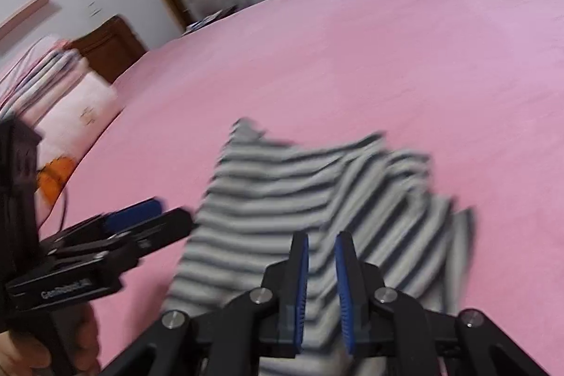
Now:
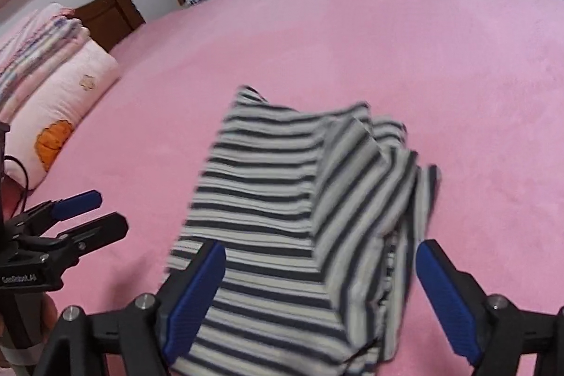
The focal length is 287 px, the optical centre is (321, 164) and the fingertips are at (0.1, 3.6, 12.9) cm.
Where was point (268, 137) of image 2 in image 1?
[267, 181]
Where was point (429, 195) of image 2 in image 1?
[465, 246]
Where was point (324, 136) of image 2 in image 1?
[337, 177]
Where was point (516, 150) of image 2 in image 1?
[559, 176]
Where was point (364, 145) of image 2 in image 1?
[387, 189]
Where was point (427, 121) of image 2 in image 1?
[451, 148]
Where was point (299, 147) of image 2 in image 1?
[304, 191]
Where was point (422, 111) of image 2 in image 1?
[444, 137]
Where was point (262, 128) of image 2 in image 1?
[259, 170]
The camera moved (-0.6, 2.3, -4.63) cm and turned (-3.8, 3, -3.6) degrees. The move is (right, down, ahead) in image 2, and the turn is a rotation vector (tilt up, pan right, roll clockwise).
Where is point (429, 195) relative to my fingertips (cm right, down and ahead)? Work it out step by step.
In image 1: (465, 246)
Lens distortion: too large to triangulate
Estimated depth ≈ 22.2 cm
Right of the camera ≈ 8.9 cm
Down from the camera ≈ 2.5 cm
From the fingertips = (right, down, depth) − fingertips = (8.9, 2.5, 22.2) − (0.1, 3.6, 12.9) = (8.8, -1.1, 9.3) cm
Would the fingertips close on that exact spot? no
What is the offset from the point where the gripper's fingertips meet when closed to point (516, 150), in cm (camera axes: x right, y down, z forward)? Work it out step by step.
In image 1: (559, 176)
Lens distortion: too large to triangulate
Estimated depth ≈ 22.5 cm
Right of the camera ≈ 18.5 cm
Down from the camera ≈ -1.3 cm
From the fingertips = (right, down, depth) − fingertips = (18.5, -1.3, 22.5) − (0.1, 3.6, 12.9) = (18.4, -4.9, 9.6) cm
Would the fingertips close on that exact spot? no
